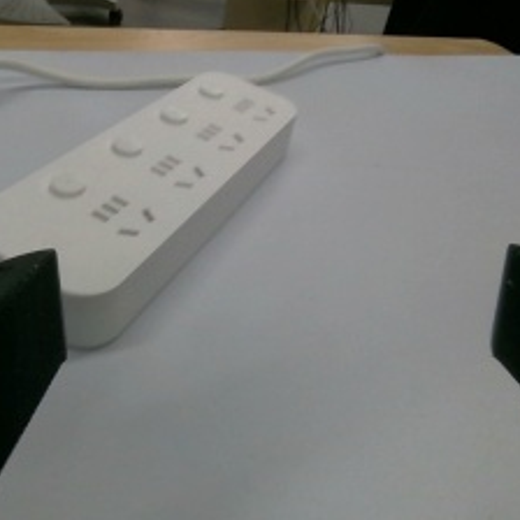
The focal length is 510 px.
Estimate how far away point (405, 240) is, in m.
0.285
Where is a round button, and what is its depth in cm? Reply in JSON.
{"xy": [66, 186], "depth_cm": 21.0}
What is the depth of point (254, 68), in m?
0.416
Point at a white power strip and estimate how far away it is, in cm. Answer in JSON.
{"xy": [133, 198], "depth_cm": 21.7}
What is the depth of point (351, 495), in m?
0.172
